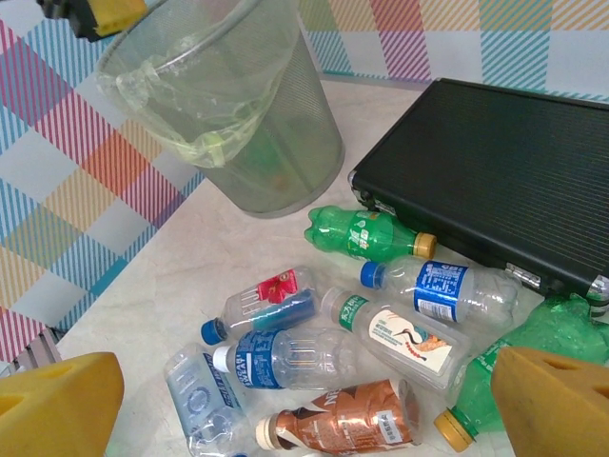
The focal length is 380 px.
Reaching the bin at <229, 106> means the fingers travel 79mm left, 14mm up and 354mm forward.
